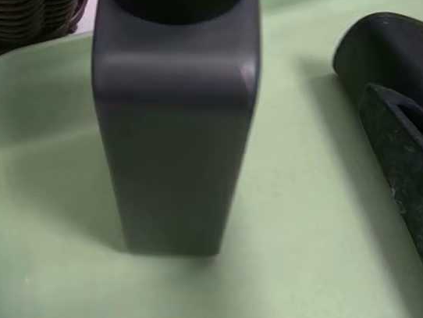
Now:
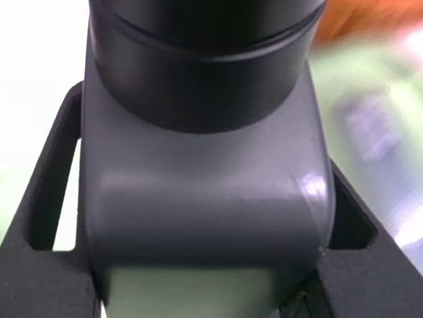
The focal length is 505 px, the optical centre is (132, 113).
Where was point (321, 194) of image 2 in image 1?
moved
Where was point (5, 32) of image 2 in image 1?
out of view
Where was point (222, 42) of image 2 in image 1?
on the gripper
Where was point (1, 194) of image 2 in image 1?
hidden
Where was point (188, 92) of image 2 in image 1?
on the gripper
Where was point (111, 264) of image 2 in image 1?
on the gripper
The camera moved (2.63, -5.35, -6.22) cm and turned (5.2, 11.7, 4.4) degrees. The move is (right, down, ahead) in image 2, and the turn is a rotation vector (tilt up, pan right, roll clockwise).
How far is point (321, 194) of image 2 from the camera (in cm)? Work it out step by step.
Same point in image 1: it moved, so can't triangulate
Depth: about 9.8 cm
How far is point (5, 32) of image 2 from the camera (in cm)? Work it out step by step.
Same point in image 1: out of view, so can't triangulate
Depth: about 39.8 cm
